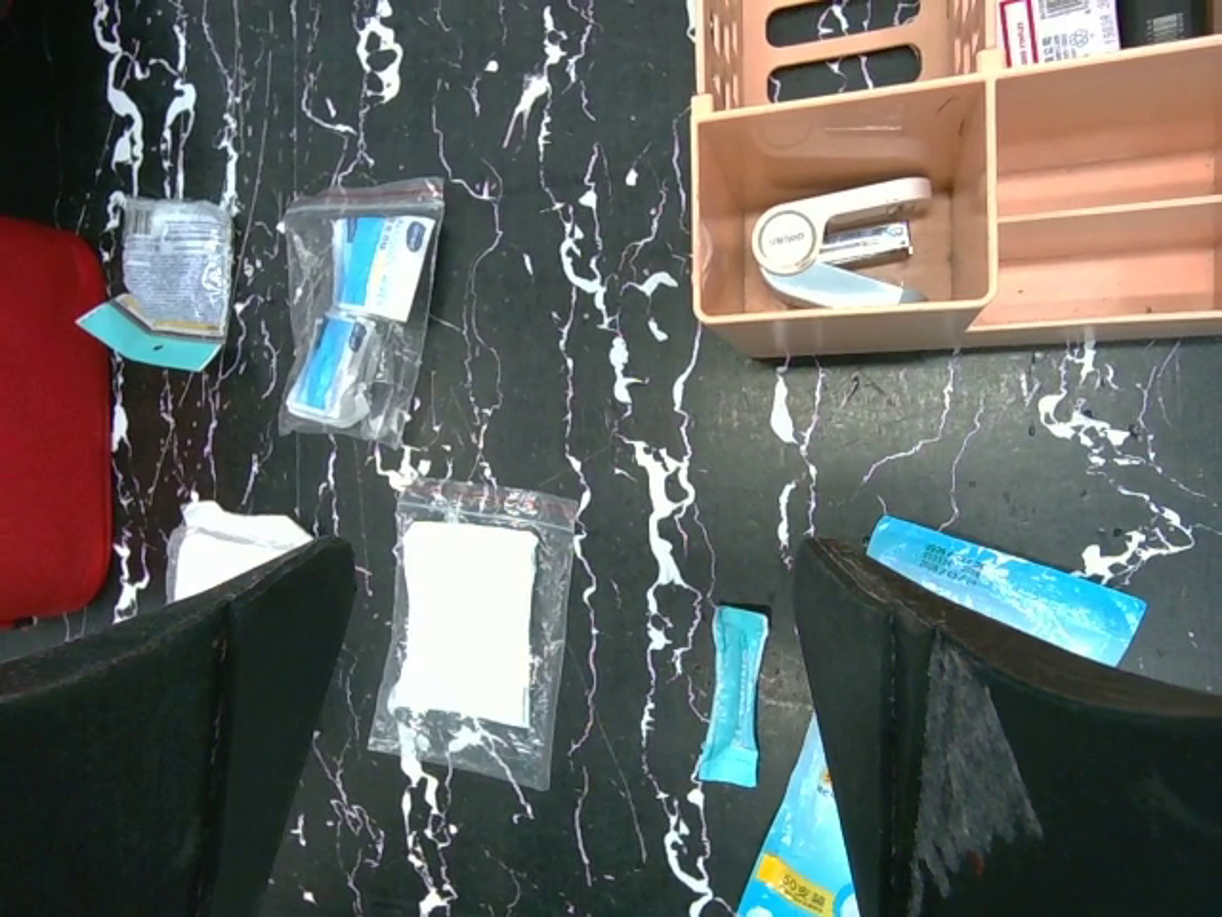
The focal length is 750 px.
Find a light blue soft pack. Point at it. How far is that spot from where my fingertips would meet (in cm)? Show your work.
Where the fingertips would meet: at (571, 550), depth ≈ 14.9 cm
Light blue soft pack: at (739, 631), depth ≈ 30.9 cm
Ahead = object depth − fingertip depth = 30.9 − 14.9 = 16.0 cm
Right of the fingertips ≈ 6.0 cm
Down from the fingertips ≈ 5.1 cm
Straight-line distance = √(ahead² + right² + down²) = √(16.0² + 6.0² + 5.1²) = 17.8 cm
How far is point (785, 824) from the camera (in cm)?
30.1
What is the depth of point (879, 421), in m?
0.29
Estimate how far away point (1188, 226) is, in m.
0.23
